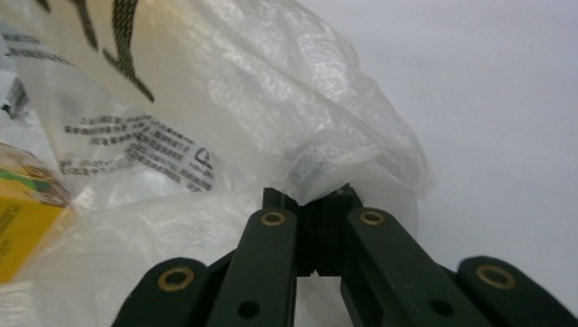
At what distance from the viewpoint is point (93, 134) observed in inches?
5.34

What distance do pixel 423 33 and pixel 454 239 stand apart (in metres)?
0.111

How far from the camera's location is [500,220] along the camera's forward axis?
0.122m

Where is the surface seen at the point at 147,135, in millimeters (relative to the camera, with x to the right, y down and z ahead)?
(-64, -12, 134)

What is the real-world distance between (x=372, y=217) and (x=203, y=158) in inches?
3.17

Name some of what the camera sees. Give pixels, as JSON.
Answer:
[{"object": "yellow carton", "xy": [19, 232]}, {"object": "plastic bag", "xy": [271, 115]}]

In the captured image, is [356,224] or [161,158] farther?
[161,158]

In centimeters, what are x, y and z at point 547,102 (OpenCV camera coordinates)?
(11.7, -2.7, 13.3)

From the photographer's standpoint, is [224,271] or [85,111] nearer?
[224,271]

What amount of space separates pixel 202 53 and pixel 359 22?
10.0cm

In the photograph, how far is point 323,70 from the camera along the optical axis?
12.9cm

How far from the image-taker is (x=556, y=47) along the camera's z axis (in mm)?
140

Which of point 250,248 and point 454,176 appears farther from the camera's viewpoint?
point 454,176

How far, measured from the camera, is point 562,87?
5.25 inches

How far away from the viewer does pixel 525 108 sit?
135 millimetres

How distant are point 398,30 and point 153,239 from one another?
0.540 ft

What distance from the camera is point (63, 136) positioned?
0.453 ft

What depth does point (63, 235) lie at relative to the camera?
123mm
